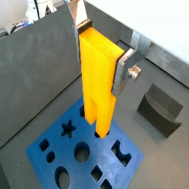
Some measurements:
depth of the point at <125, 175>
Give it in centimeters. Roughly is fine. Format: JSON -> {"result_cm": 29}
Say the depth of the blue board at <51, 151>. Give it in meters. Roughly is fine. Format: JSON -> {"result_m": 0.31}
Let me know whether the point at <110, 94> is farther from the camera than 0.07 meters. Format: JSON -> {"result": true}
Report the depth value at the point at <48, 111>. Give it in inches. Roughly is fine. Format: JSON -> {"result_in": 17}
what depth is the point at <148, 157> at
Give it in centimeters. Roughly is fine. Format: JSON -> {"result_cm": 36}
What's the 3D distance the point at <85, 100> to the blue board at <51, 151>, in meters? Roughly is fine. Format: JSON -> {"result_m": 0.18}
